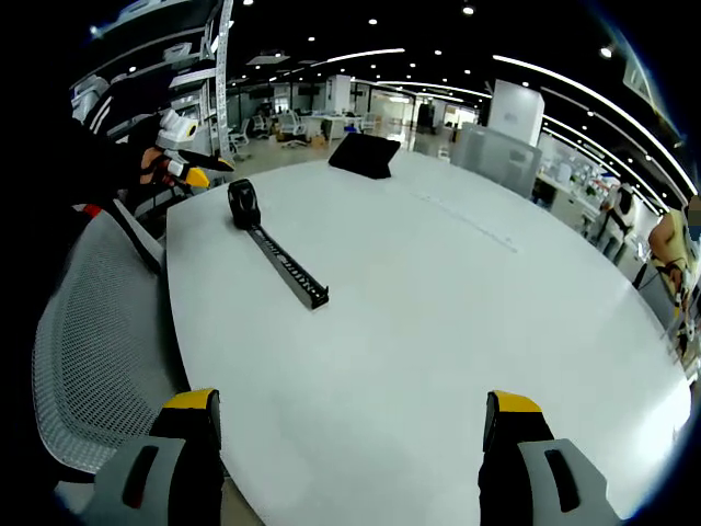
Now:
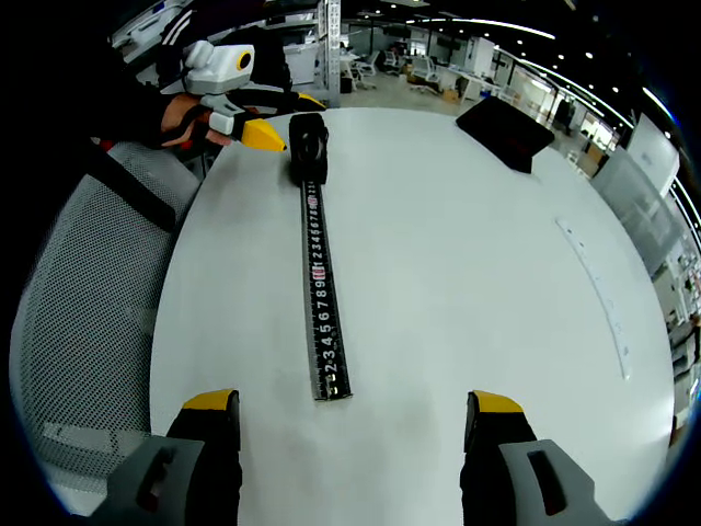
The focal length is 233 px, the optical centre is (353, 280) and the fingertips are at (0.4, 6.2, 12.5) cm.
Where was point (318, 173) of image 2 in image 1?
[255, 219]
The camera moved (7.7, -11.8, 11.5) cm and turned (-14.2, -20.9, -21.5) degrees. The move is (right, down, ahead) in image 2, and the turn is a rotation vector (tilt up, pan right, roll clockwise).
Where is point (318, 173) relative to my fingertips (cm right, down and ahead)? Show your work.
Same point in image 1: (255, 219)
Lens distortion: too large to triangulate
Depth ≈ 26.1 cm
Right of the camera ≈ -4.3 cm
Down from the camera ≈ -13.0 cm
From the fingertips = (right, down, depth) − fingertips = (-4.3, -13.0, 26.1) − (0.4, 6.2, 12.5) = (-4.7, -19.2, 13.6) cm
Between the fingers? no
